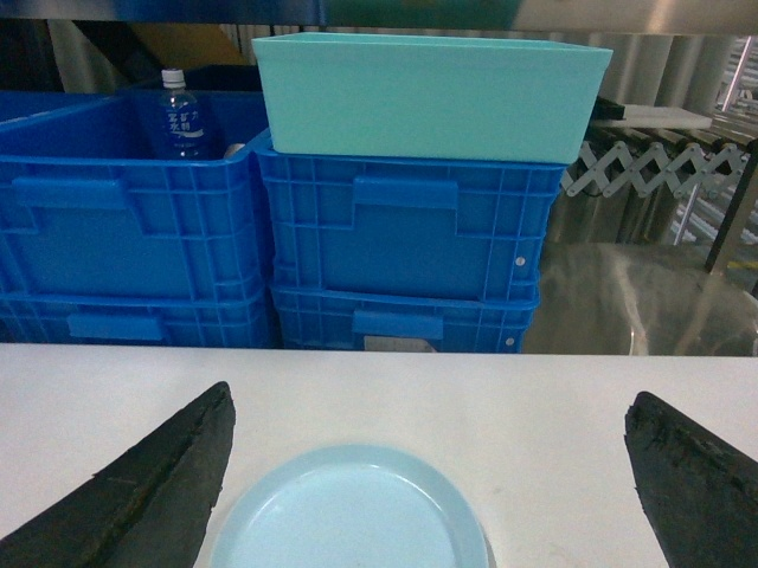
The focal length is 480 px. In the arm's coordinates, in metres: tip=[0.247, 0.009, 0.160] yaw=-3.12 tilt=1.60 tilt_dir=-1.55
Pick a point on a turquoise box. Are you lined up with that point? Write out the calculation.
Turquoise box: pixel (425, 95)
Going straight down, the gripper lands: below the picture
Error right in the picture ≈ 0.017 m
Error up in the picture ≈ 0.386 m
Picture right, in the arm's axes = (cos(yaw), sin(yaw)) = (cos(-3.12), sin(-3.12)) = (-1.000, -0.022)
Picture up, in the arm's axes = (-sin(yaw), cos(yaw)) = (0.022, -1.000)
Move = error right × picture right + error up × picture up = 0.017 × (-1.000, -0.022) + 0.386 × (0.022, -1.000) = (-0.009, -0.386) m
Goal = tip + move = (0.247, 0.009) + (-0.009, -0.386) = (0.238, -0.377) m
Distance to move = √((-0.009)² + (-0.386)²) = 0.386 m
Lined up (within 0.02 m)? 0.386 ≥ 0.02, so no
